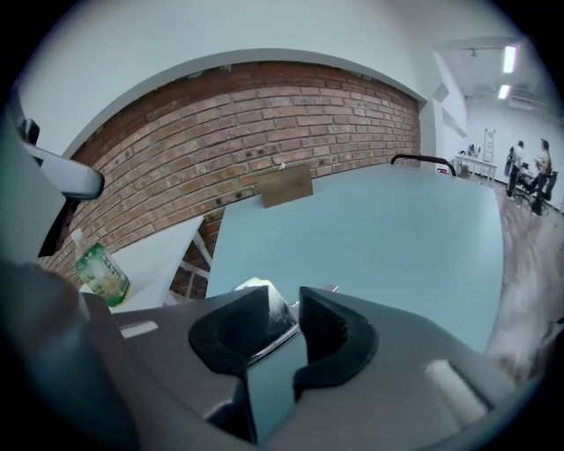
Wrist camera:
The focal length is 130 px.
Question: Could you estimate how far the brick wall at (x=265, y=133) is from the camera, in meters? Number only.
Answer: 0.563

